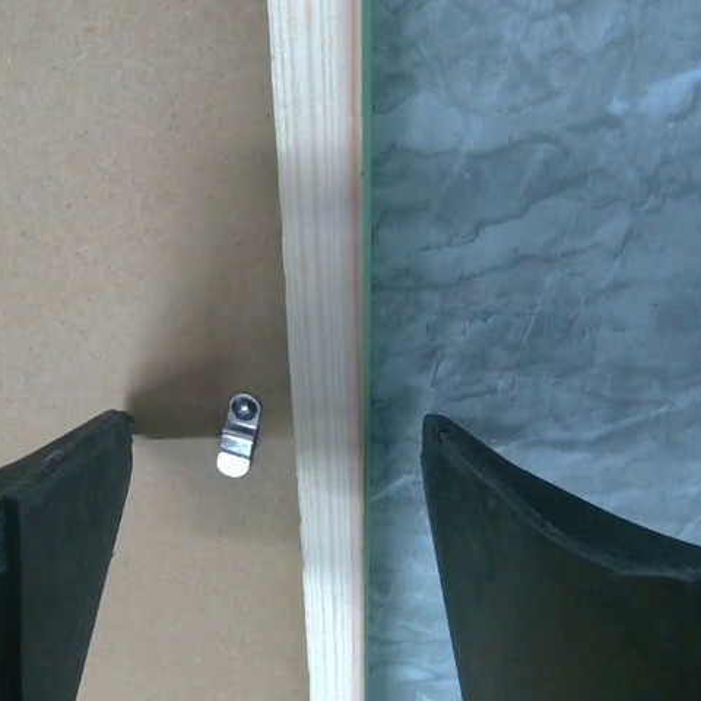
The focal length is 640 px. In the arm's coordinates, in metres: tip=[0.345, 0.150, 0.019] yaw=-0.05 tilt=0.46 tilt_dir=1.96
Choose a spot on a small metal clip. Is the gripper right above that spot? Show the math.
Small metal clip: pixel (237, 441)
Where the gripper would land: (279, 414)
Error right in the image ≈ -0.011 m
Error up in the image ≈ -0.009 m
Image right, in the arm's axes = (cos(yaw), sin(yaw)) = (cos(-0.05), sin(-0.05)) = (0.999, -0.050)
Image up, in the arm's axes = (-sin(yaw), cos(yaw)) = (0.050, 0.999)
Move = error right × image right + error up × image up = -0.011 × (0.999, -0.050) + (-0.009) × (0.050, 0.999) = (-0.011, -0.008) m
Target = tip + move = (0.345, 0.150) + (-0.011, -0.008) = (0.334, 0.142) m
Distance to move = √((-0.011)² + (-0.008)²) = 0.014 m
Lined up (within 0.02 m)? 0.014 < 0.02, so yes
